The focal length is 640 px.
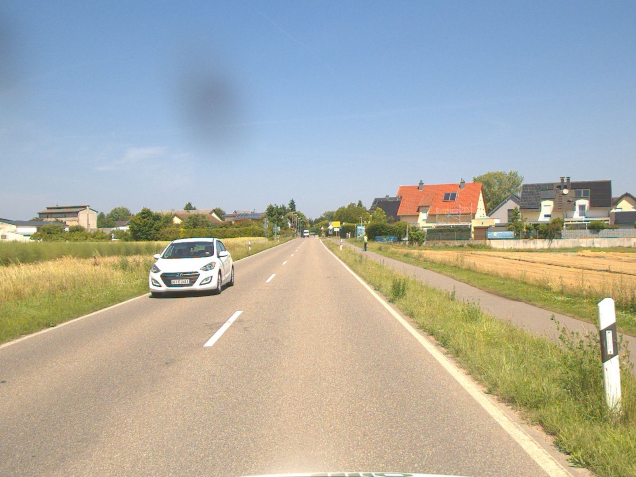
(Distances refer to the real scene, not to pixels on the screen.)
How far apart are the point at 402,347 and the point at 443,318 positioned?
1.96 m

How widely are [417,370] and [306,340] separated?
7.71 feet

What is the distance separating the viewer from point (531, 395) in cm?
572

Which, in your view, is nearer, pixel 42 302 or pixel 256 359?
pixel 256 359

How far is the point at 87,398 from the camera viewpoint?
6.18 m

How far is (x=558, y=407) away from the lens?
206 inches

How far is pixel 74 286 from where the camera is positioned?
58.6 ft

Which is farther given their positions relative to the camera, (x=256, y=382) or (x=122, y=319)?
(x=122, y=319)

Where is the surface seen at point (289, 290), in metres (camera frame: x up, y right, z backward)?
(-1.35, -0.79, -17.50)

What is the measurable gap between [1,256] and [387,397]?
32618mm

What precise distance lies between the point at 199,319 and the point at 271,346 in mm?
3207

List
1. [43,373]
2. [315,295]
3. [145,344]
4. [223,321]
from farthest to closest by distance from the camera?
1. [315,295]
2. [223,321]
3. [145,344]
4. [43,373]

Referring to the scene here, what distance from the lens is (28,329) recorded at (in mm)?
10788

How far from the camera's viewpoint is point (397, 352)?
27.3 ft

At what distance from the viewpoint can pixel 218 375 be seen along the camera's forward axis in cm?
697

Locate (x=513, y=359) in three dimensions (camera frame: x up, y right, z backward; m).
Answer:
(-1.29, 2.19, -7.14)

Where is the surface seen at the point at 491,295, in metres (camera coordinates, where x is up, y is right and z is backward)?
(-1.76, 5.64, -20.74)

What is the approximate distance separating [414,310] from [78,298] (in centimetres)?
748

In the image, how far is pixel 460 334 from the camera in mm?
8661

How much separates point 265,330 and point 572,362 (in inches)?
212

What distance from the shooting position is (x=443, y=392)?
626 cm

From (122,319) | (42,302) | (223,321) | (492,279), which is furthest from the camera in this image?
(492,279)
